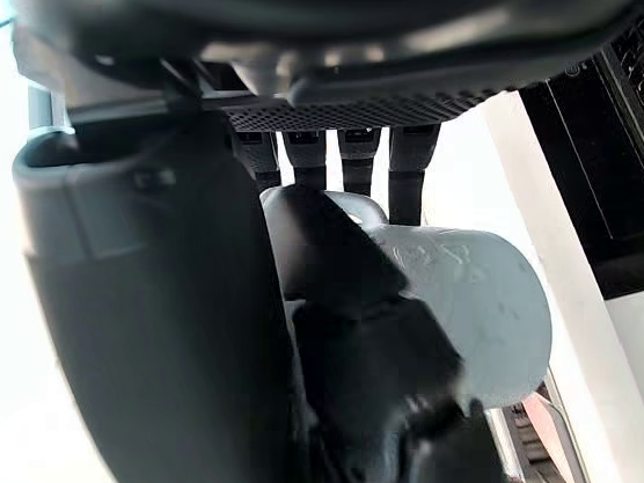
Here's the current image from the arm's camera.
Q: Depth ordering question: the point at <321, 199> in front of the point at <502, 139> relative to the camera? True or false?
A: True
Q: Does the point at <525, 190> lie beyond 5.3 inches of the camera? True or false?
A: True
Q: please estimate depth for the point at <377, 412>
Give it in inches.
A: 2.5 inches.
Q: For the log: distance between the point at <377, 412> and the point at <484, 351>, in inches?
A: Just about 2.2 inches.
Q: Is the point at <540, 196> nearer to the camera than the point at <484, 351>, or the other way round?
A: The point at <484, 351>, it seems.
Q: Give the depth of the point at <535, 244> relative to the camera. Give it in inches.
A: The camera is 12.8 inches from the point at <535, 244>.
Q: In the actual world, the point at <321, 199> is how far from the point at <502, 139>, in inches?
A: Somewhere around 13.2 inches.
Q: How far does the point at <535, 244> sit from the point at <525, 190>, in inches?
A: roughly 2.1 inches
